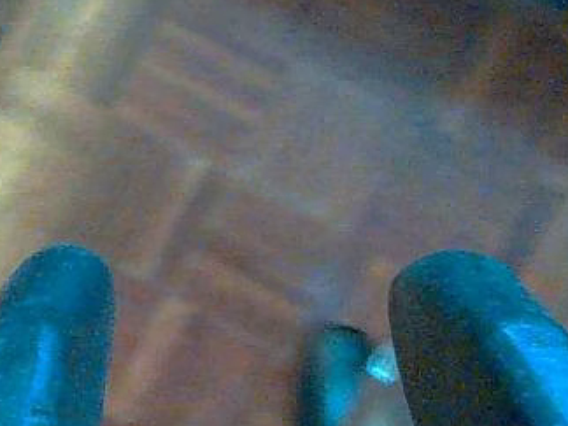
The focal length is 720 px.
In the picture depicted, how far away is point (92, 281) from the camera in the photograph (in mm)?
86

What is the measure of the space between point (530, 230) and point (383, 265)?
13.6 cm

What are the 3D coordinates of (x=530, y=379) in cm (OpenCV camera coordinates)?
(2.3, 1.6, 6.9)

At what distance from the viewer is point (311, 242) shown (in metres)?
0.656

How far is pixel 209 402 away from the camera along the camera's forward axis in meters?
0.644

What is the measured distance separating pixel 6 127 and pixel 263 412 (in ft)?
1.162

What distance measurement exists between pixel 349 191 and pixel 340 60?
120 millimetres

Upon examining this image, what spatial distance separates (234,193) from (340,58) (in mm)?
157

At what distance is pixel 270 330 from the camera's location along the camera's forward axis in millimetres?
649

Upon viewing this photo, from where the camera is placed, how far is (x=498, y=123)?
0.674m

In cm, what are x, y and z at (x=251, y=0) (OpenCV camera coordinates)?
(-3.1, -19.3, 66.3)

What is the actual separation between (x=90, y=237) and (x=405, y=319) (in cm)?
57.6

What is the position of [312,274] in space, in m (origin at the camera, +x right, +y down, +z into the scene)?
(0.025, 0.056, 0.654)

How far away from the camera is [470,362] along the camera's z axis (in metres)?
0.078

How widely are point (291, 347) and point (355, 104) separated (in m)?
0.229

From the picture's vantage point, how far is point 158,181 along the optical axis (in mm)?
655

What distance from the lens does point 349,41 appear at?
672 millimetres

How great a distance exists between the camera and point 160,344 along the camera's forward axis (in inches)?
25.32
